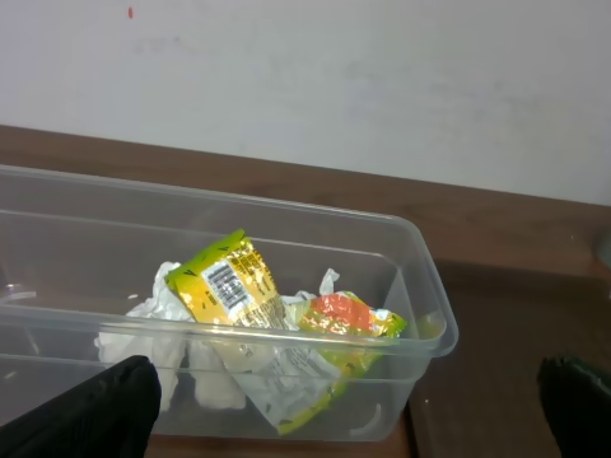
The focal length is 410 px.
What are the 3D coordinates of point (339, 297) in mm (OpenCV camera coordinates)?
(24, 47, 285)

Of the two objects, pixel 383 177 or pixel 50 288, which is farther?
pixel 383 177

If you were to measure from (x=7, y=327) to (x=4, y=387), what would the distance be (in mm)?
52

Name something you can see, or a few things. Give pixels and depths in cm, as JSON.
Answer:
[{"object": "plain white wall", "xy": [446, 76], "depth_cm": 54.8}]

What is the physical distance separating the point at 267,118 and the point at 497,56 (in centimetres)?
32.3

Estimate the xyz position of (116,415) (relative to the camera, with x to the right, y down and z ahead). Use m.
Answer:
(-0.037, 0.036, 0.084)

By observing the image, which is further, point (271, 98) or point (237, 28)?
point (271, 98)

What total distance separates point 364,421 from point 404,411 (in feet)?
0.138

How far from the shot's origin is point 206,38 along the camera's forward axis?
0.533 metres

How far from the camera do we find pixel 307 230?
1.032 feet

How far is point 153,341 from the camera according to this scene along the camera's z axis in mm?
201

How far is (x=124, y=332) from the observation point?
0.645ft

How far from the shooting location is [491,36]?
0.519 meters

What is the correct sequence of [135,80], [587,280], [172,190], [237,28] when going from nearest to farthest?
[172,190] → [587,280] → [237,28] → [135,80]

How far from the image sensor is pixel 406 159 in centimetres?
61.0

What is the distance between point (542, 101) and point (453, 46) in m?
0.159

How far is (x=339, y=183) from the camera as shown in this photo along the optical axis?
0.579m

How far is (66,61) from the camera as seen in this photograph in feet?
1.812
